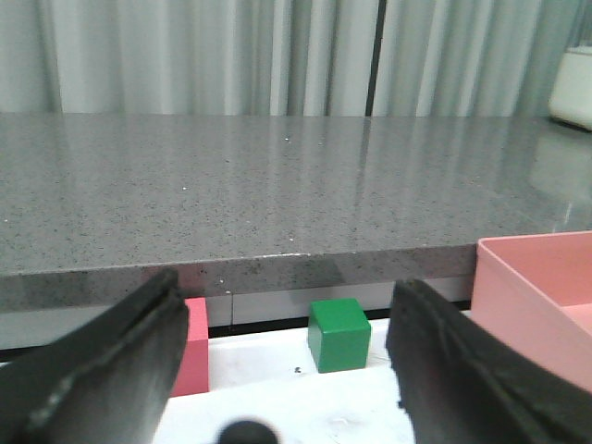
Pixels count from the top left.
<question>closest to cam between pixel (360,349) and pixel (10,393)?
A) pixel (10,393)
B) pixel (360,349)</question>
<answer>A</answer>
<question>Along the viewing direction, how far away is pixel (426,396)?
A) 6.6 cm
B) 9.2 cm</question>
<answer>B</answer>
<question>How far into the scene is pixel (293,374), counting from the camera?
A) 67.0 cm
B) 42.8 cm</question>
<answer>B</answer>
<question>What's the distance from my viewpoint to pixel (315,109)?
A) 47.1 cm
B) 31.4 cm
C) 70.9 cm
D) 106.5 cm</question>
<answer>D</answer>
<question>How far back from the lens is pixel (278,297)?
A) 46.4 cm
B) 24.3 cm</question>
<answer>A</answer>
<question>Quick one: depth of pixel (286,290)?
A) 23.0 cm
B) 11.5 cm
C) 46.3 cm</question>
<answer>C</answer>
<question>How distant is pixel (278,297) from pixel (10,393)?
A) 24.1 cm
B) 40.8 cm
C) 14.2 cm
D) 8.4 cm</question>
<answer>B</answer>
